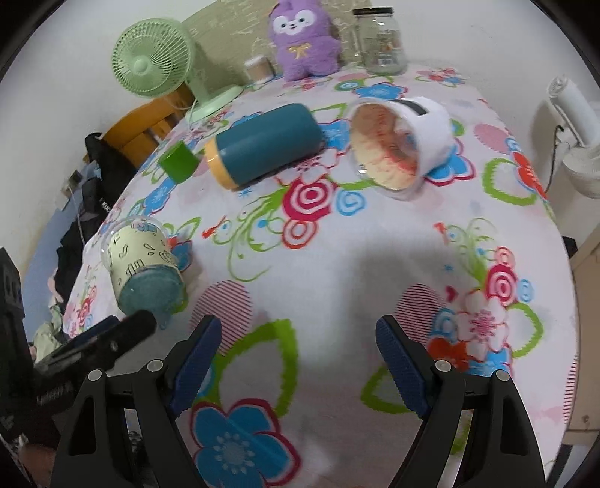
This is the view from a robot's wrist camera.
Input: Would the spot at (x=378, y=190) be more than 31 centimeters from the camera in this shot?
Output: no
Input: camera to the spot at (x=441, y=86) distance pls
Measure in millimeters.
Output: Roughly 243 millimeters from the viewpoint.
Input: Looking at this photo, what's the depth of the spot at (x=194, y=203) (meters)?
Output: The spot at (x=194, y=203) sits about 0.255 meters away.
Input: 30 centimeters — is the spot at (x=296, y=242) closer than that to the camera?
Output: yes
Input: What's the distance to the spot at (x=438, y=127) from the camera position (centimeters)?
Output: It's about 12.5 centimeters away.
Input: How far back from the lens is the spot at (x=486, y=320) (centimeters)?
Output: It's about 10.3 centimeters away.
